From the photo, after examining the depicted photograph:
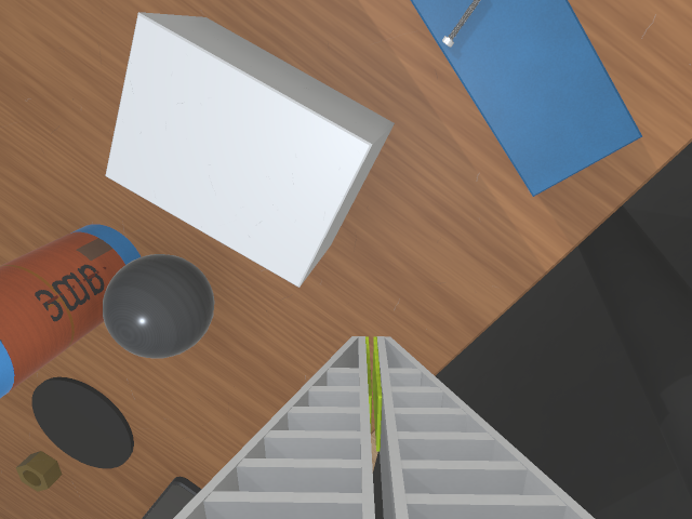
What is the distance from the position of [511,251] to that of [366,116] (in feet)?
0.34

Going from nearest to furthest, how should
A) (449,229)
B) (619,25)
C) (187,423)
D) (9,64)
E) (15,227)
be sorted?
(619,25)
(449,229)
(9,64)
(15,227)
(187,423)

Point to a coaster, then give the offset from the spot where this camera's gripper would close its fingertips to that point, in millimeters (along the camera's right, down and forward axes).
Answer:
[82,423], offset (-236, 121, 304)

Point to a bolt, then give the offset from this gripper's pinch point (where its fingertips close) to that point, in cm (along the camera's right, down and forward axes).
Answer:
(460, 24), offset (4.0, -11.6, 8.0)

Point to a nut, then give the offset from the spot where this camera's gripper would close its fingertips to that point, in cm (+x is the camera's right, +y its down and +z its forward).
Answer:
(39, 470), offset (-29.4, 17.6, 33.5)

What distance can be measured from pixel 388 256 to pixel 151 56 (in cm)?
15.3

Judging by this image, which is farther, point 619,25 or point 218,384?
point 218,384

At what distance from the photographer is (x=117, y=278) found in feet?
0.88

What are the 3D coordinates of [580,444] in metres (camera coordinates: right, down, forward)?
(0.330, 0.261, 0.656)

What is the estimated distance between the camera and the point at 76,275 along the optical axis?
271 millimetres

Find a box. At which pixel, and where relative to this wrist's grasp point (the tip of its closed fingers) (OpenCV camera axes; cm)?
[534,83], offset (7.1, -9.4, 8.5)

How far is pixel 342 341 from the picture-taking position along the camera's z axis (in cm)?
30.2

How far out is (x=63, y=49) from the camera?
26.7 centimetres

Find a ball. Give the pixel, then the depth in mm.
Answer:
(158, 306), 257 mm

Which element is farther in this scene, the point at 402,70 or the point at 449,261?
the point at 449,261

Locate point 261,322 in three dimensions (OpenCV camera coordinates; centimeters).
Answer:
(-5.7, 4.3, 31.4)

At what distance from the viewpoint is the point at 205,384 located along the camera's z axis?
353 millimetres

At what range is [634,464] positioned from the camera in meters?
0.56

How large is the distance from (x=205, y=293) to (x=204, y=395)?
0.384 ft

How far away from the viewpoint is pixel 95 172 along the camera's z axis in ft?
0.98

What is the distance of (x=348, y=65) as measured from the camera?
0.23 meters

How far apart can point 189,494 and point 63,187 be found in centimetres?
27.4
